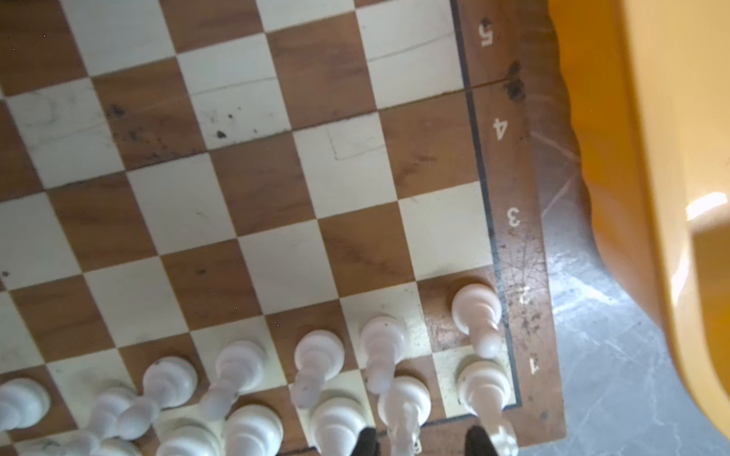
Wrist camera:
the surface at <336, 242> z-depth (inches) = 4.8
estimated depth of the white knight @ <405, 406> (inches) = 4.8
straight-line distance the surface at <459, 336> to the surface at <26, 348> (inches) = 5.7
